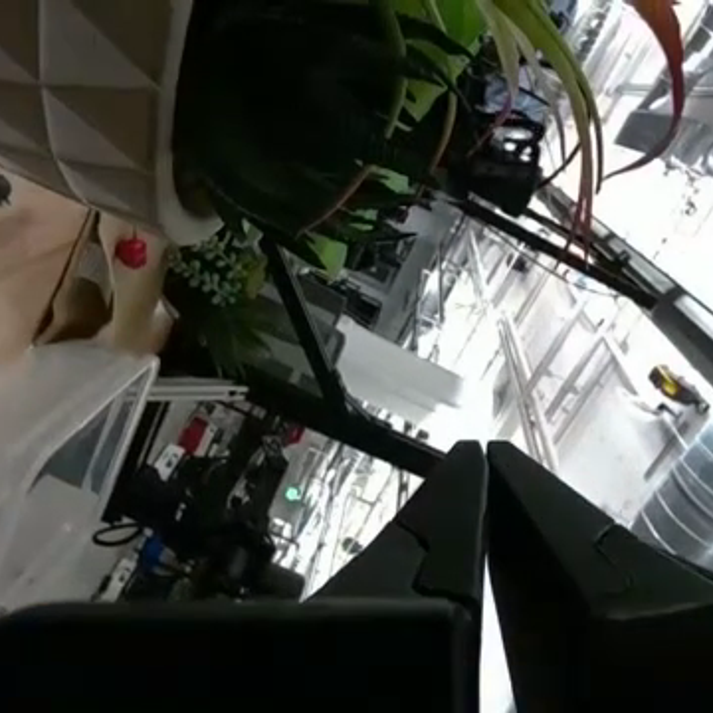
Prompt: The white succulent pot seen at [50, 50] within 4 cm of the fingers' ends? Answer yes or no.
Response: No

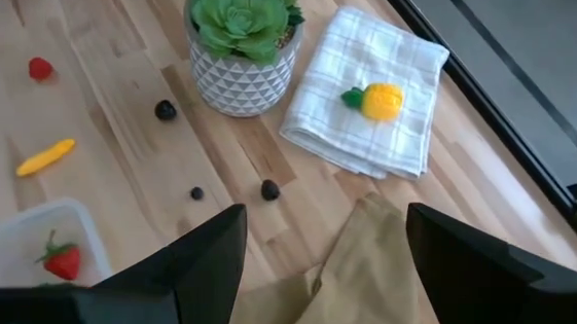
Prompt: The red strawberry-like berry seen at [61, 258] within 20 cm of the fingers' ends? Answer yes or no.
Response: No

